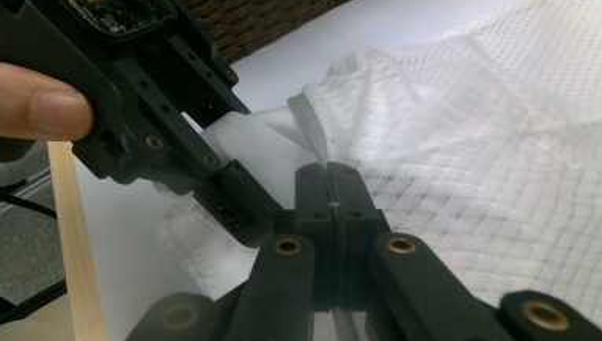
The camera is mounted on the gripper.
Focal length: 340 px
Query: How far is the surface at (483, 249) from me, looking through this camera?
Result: about 17.7 cm
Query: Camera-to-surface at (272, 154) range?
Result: about 14.6 cm
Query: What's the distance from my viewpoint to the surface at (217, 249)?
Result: about 15.5 cm
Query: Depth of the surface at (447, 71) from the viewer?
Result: about 24.7 cm
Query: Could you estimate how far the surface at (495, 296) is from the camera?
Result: about 17.0 cm
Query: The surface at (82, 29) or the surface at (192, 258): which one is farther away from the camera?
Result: the surface at (192, 258)
